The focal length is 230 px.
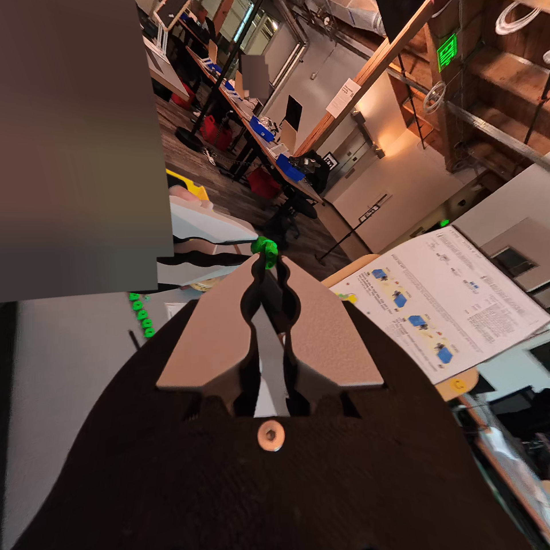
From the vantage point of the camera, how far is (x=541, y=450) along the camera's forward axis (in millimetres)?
1505

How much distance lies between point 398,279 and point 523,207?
4463mm

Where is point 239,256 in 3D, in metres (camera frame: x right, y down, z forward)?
(-0.025, -0.013, 0.166)

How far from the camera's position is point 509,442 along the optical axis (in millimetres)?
1489

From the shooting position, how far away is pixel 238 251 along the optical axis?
0.79 m

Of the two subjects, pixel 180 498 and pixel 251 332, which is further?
pixel 251 332

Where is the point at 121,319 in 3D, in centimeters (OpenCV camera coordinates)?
(-26.9, 7.8, 40.5)

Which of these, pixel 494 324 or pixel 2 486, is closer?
pixel 2 486

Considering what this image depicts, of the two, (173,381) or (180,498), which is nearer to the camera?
(180,498)

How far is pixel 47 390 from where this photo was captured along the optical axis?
0.957ft

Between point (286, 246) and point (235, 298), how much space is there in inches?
108.27

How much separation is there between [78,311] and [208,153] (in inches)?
134.14

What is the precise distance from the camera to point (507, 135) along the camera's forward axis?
331.1cm

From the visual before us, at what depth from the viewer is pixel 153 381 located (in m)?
0.07

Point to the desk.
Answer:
(74, 372)

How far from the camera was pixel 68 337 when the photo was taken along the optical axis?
34.0cm

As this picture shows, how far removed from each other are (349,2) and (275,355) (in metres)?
5.29

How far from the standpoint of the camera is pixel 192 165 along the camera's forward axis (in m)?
2.74
